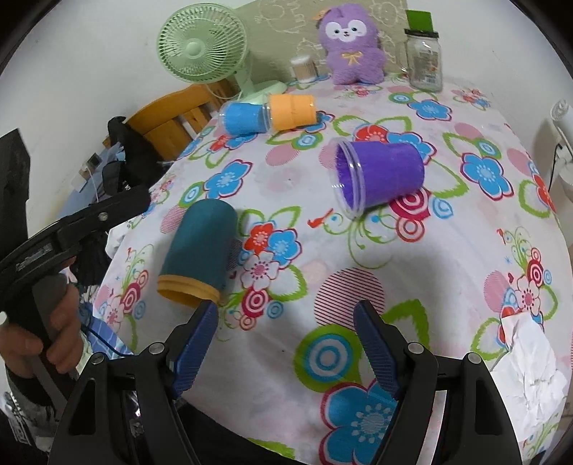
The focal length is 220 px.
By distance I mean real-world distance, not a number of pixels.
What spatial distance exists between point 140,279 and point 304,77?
59.2 cm

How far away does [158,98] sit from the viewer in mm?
670

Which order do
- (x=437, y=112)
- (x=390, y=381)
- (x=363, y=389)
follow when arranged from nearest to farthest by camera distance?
(x=390, y=381), (x=363, y=389), (x=437, y=112)

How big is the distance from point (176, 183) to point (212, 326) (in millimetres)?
374

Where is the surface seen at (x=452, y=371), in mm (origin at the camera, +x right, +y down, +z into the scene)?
(64, 52, 54)

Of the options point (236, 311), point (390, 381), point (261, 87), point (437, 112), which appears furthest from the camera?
point (261, 87)

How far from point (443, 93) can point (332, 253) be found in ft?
1.430

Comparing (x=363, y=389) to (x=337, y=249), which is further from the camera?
(x=337, y=249)

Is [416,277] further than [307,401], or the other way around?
[416,277]

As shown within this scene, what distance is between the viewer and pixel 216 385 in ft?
0.526

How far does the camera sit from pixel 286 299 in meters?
0.191

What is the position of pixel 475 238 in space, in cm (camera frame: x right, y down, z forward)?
(18.2, 0.2, 15.6)

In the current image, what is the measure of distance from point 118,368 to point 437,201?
0.902 feet

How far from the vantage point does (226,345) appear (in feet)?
0.596

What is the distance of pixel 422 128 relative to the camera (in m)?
0.261

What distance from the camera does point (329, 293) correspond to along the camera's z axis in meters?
0.181

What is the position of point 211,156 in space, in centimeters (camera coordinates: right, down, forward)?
(-14.5, -15.0, 40.1)

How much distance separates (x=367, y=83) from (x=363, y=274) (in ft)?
1.483

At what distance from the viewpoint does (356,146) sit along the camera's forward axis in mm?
168

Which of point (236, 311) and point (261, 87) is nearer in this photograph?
point (236, 311)

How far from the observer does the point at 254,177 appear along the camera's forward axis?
30.8 centimetres

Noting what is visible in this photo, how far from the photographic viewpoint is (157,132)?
80.6 centimetres

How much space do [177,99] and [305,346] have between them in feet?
2.814
